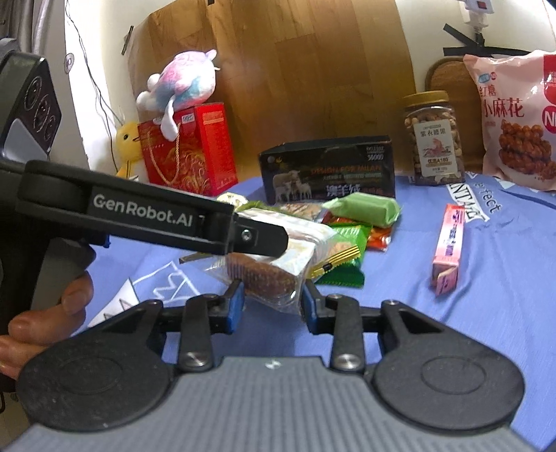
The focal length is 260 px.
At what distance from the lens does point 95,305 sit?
0.231 m

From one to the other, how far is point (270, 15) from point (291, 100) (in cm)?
20.0

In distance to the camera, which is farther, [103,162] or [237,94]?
[103,162]

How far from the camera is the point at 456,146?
0.316m

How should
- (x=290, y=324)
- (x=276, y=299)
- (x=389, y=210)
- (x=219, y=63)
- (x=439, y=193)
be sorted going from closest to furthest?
(x=276, y=299), (x=290, y=324), (x=389, y=210), (x=439, y=193), (x=219, y=63)

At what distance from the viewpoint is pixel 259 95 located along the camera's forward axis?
0.515 m

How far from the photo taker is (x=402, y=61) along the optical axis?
364mm

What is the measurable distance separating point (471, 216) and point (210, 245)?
28.7 cm

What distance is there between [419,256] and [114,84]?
3.100ft

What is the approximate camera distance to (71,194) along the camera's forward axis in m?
0.061

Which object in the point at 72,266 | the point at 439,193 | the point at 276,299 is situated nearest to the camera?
the point at 72,266

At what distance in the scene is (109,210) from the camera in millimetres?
68

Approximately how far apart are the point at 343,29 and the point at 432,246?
1.395 feet

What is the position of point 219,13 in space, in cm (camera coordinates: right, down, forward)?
(-11.8, -48.8, 44.5)

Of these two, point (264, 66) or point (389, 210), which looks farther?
point (264, 66)

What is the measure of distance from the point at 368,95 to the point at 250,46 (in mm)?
273

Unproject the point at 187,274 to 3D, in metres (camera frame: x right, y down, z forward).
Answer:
(-0.088, 0.055, 0.257)

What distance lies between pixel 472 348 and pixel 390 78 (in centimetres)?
49.1

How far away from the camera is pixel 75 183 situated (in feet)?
0.203

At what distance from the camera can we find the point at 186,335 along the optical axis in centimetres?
6.7

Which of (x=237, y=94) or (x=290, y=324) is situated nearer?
(x=290, y=324)

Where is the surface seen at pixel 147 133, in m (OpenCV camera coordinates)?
(-0.291, -0.210, 0.533)

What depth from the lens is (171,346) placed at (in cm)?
15.6
